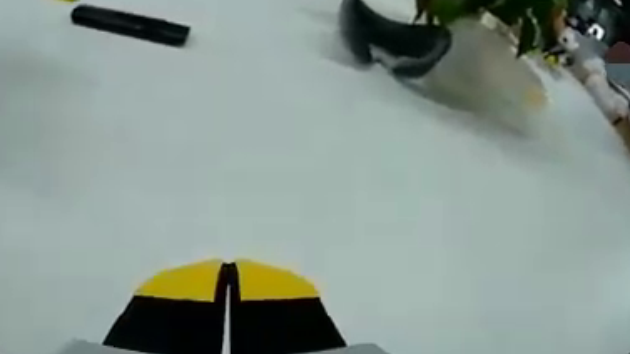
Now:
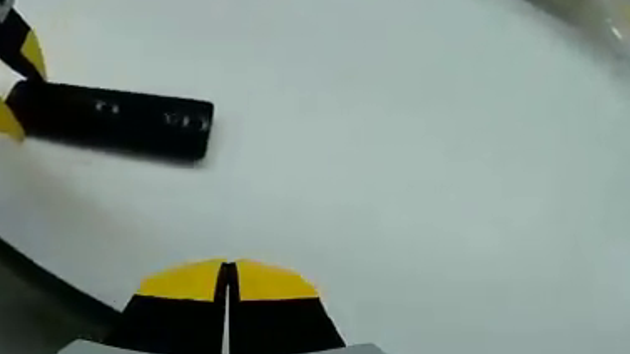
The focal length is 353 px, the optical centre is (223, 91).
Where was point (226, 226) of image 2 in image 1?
[119, 296]
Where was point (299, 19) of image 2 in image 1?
[192, 117]
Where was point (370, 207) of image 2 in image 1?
hidden
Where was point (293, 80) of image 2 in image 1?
[182, 172]
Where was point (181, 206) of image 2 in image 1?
[78, 277]
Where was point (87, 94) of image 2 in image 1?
moved
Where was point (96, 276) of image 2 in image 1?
[2, 334]
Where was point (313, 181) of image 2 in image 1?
[198, 260]
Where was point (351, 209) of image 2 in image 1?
hidden
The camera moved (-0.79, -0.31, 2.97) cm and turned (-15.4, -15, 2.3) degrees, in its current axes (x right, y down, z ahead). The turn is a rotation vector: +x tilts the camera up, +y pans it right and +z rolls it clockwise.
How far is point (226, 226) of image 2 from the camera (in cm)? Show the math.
Match in image 1: (119, 296)
Lens distortion: too large to triangulate
Depth: about 18.2 cm
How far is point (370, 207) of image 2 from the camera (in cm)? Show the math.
Match in image 1: hidden, so can't triangulate
Depth: about 18.5 cm
